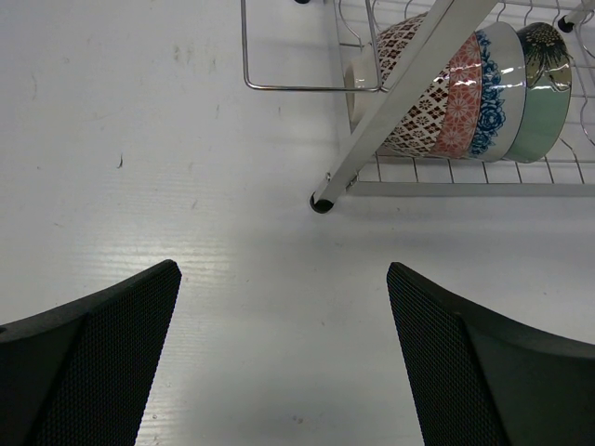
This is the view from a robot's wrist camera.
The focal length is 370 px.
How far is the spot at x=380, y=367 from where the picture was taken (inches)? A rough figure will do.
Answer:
13 inches
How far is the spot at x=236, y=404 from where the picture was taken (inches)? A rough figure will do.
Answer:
12 inches
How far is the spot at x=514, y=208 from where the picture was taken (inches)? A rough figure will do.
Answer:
16 inches
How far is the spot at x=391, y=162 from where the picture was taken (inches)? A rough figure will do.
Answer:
15 inches
